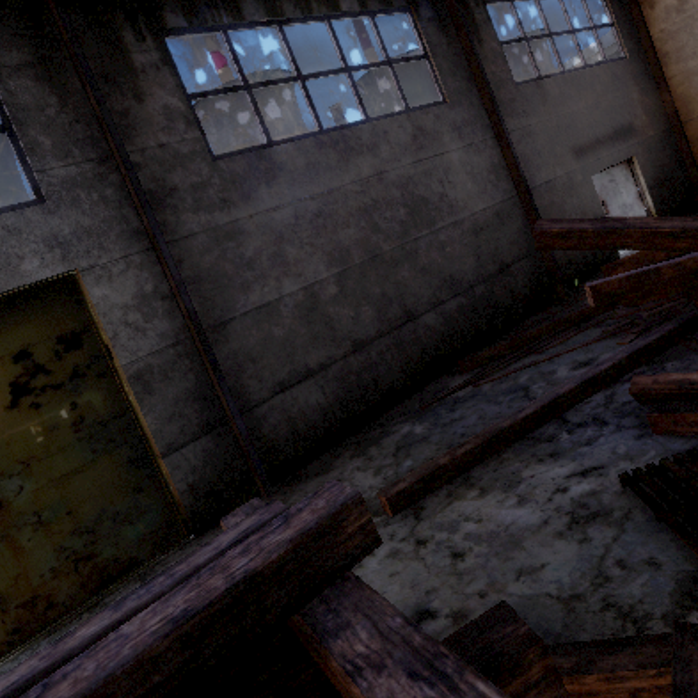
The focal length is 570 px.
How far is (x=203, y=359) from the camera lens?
8.02 meters

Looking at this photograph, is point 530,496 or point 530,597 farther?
point 530,496

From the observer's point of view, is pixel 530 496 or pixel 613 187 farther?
pixel 613 187

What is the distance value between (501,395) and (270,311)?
365 cm

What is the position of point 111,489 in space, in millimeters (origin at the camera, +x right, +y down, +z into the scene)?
(-3077, 1772, 7466)

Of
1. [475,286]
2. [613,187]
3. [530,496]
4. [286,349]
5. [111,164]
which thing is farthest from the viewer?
[613,187]

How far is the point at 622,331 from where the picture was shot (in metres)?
8.81

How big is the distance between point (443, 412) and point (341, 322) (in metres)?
2.20

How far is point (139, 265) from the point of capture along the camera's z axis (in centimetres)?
764

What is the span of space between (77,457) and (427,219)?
23.4ft

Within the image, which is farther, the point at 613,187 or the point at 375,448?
the point at 613,187

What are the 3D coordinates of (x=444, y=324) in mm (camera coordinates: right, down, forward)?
(1790, -511, 10713)

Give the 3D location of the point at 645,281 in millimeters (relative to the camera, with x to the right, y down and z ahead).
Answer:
(3230, -762, 6219)

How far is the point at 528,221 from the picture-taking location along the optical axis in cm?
1238

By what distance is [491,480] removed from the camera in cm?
613

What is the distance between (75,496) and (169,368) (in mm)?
1921

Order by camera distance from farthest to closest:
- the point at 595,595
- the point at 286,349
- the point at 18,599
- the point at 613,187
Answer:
1. the point at 613,187
2. the point at 286,349
3. the point at 18,599
4. the point at 595,595

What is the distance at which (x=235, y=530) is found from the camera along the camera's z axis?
7.97 ft

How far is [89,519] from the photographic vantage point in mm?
7305

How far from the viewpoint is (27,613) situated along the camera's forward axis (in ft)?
22.6

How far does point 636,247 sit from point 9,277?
6.89m

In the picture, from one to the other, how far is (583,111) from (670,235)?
1105 cm

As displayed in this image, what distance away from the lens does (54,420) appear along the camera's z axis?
714 centimetres
